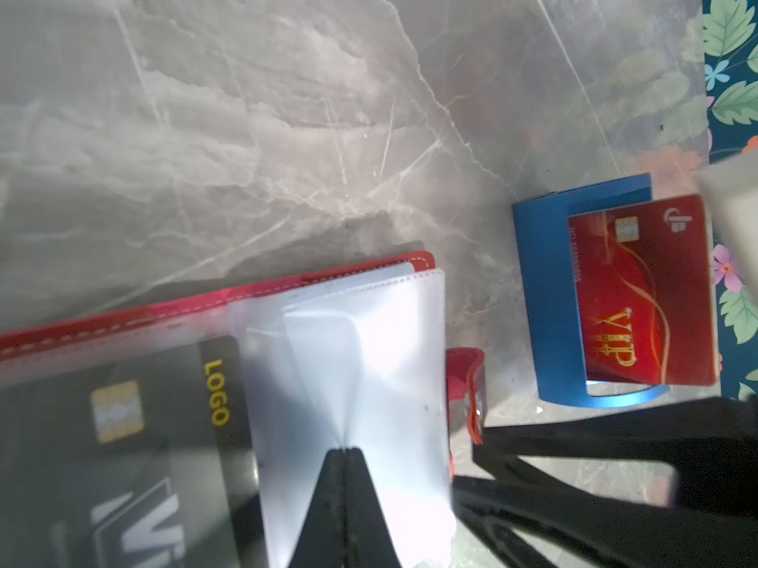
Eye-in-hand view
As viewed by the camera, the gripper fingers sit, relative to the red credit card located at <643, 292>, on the left.
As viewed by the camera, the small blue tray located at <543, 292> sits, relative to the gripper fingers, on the right.
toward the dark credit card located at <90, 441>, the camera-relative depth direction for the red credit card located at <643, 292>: closer
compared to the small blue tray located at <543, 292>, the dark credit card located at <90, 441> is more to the left in this shot.
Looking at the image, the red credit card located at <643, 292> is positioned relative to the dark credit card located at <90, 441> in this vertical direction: up.
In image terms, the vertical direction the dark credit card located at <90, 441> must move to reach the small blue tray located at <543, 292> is up.
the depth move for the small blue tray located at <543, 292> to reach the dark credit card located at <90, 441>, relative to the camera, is closer
